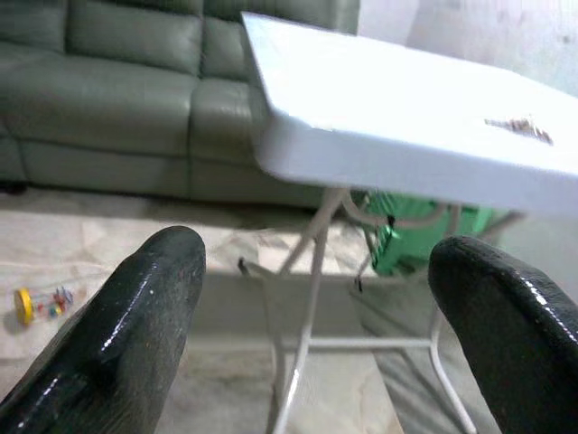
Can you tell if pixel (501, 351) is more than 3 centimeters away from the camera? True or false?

True.

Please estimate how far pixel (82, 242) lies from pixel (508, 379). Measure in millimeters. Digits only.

1271

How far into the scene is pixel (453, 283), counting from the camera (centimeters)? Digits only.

9.1

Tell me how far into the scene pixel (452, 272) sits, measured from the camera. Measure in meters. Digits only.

0.092

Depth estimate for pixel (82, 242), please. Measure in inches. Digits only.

44.6

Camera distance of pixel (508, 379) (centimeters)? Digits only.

7.0

